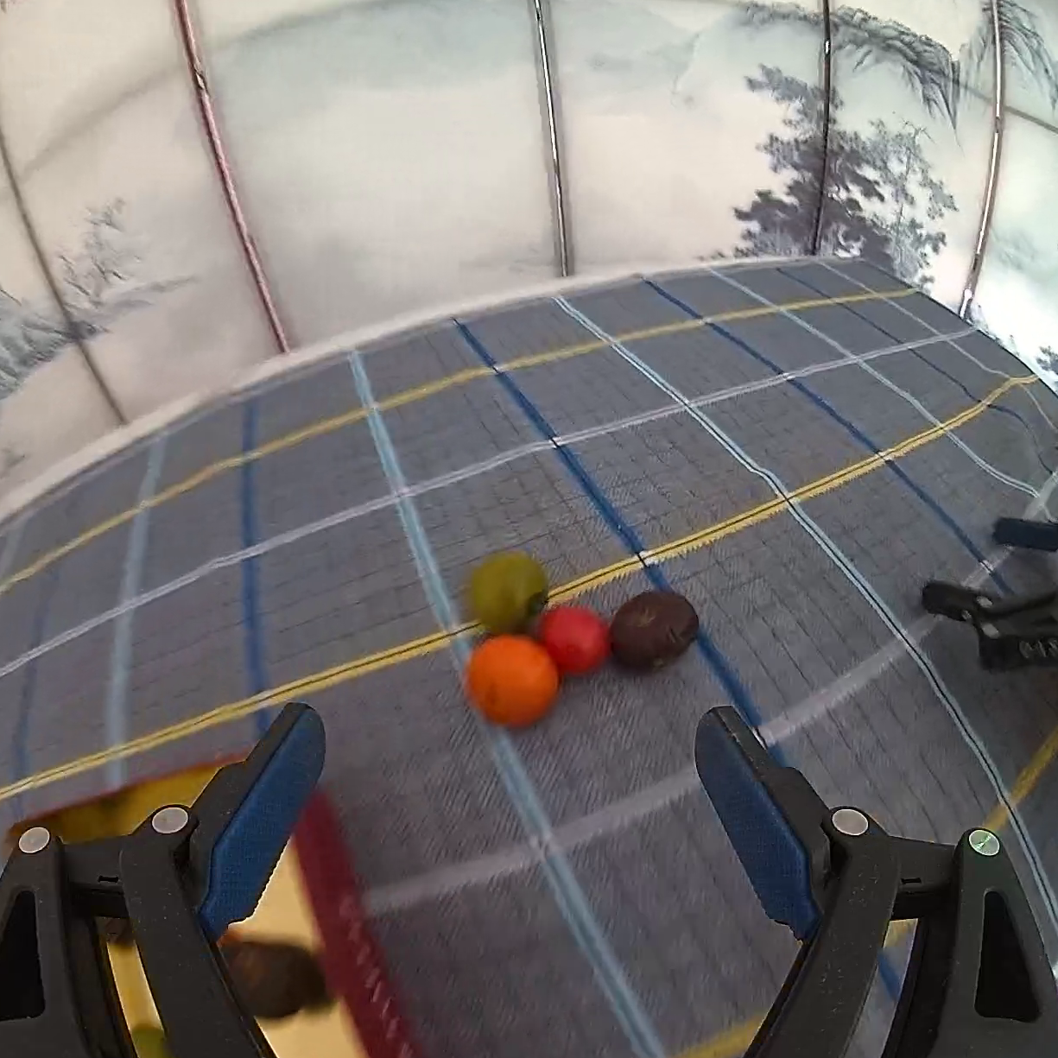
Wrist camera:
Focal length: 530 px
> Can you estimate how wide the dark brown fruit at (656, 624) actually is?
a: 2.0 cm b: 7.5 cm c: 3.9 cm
c
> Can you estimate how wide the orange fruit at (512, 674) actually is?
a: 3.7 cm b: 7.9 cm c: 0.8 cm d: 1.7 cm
a
